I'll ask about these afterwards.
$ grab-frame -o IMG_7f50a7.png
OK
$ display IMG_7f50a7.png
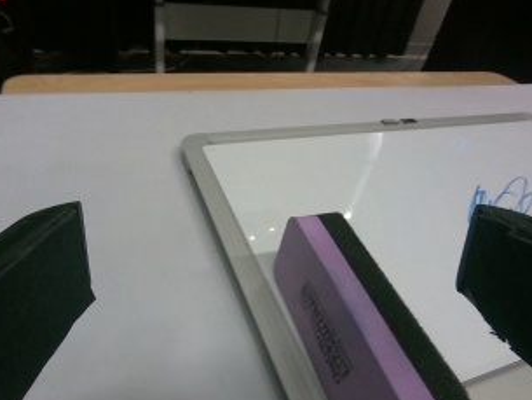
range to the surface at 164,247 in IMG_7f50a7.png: 9.3 inches
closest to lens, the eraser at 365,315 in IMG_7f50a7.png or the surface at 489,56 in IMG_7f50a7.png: the eraser at 365,315 in IMG_7f50a7.png
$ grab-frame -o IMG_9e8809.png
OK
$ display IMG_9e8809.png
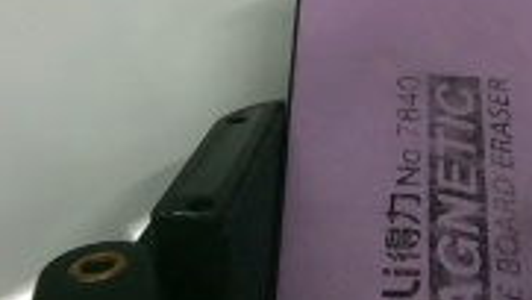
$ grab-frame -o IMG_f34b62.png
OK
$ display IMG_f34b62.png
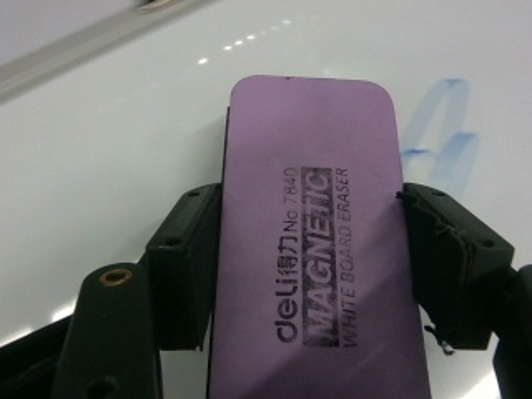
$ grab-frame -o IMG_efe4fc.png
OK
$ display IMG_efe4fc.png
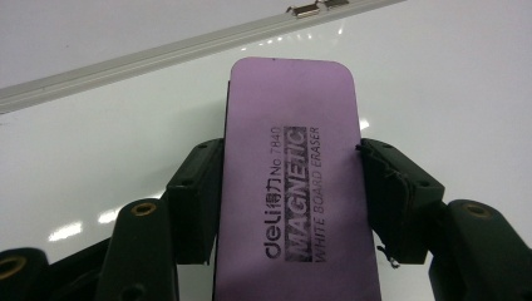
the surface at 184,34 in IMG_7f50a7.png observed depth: 64.0 inches
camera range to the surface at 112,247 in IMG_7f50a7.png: 9.0 inches
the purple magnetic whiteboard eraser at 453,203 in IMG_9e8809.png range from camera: 3.2 inches
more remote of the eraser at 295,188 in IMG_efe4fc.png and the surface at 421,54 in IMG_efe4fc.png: the surface at 421,54 in IMG_efe4fc.png
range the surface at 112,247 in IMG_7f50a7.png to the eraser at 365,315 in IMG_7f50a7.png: 6.1 inches
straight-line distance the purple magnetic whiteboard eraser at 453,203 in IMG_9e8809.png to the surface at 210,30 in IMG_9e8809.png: 2.9 inches
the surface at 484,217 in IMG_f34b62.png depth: 4.9 inches
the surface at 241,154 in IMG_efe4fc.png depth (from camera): 3.5 inches
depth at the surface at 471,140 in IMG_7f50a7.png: 16.4 inches
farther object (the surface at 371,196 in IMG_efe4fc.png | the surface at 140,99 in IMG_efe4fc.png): the surface at 140,99 in IMG_efe4fc.png
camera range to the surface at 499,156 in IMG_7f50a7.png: 15.8 inches
